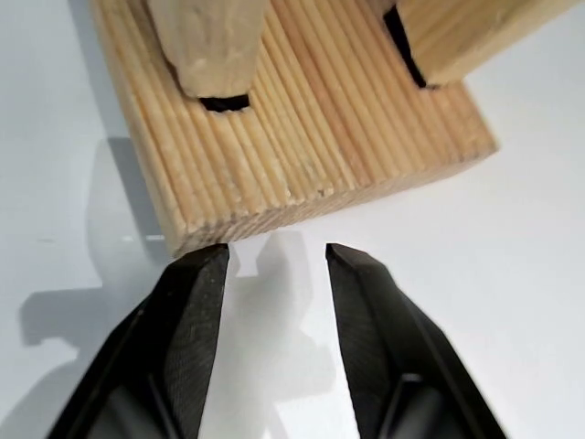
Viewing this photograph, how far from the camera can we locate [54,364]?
97mm

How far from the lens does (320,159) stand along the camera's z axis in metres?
0.107

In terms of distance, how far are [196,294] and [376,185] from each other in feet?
0.276

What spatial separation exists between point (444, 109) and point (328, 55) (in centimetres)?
6.3

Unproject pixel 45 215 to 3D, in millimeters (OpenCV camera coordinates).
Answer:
(-94, -8, 108)

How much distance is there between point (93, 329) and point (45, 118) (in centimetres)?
9.1

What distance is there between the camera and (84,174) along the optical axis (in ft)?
0.376

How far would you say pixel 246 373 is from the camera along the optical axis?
11.3 cm

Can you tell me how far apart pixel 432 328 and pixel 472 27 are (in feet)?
0.396

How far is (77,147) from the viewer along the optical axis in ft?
0.382

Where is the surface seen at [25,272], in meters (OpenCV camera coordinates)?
(-0.096, 0.014, 0.101)

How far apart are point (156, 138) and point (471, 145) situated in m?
0.140

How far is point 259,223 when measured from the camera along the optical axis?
10.8 centimetres

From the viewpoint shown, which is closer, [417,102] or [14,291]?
[14,291]

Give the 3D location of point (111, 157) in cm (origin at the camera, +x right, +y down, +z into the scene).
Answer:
(-7.5, -3.3, 11.9)

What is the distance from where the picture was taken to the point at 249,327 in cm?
11.8

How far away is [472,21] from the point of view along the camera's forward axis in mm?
108

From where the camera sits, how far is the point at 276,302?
124 millimetres

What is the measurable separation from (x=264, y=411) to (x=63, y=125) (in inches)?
5.71

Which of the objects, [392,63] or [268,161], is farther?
[392,63]

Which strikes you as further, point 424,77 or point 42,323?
point 424,77
